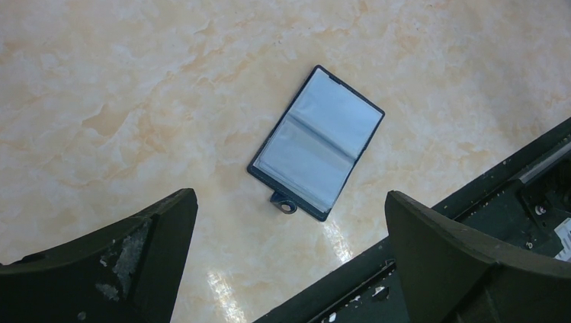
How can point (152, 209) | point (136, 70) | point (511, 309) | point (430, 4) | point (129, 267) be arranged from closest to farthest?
point (511, 309) → point (129, 267) → point (152, 209) → point (136, 70) → point (430, 4)

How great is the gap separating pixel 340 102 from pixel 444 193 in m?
0.183

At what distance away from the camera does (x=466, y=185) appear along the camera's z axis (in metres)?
0.435

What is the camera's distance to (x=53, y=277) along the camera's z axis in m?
0.062

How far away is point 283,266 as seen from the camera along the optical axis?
0.346m

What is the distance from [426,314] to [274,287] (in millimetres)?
255

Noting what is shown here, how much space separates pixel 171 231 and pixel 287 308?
0.256 metres

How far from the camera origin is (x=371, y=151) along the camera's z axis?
1.318 ft

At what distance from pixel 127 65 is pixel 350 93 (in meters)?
0.245

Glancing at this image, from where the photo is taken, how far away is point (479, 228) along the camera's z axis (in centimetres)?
42.3

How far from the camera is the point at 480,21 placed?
0.500 metres

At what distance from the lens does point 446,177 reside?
426 mm

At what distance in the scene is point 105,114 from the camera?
0.324 m

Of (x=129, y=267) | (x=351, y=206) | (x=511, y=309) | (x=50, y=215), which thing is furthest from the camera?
(x=351, y=206)

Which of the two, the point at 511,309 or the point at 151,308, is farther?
the point at 151,308

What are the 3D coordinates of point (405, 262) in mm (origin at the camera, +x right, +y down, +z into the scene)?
(45, 38, 123)

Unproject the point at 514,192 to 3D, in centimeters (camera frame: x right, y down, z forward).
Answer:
(32.0, 4.3, 45.2)

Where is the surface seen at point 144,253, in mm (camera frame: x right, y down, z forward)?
(-42, 28, 99)

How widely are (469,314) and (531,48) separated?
607mm

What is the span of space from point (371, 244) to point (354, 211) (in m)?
0.043

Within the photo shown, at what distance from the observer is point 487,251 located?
0.259 ft

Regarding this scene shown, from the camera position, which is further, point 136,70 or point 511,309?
point 136,70

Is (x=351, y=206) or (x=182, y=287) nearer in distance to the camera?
(x=182, y=287)
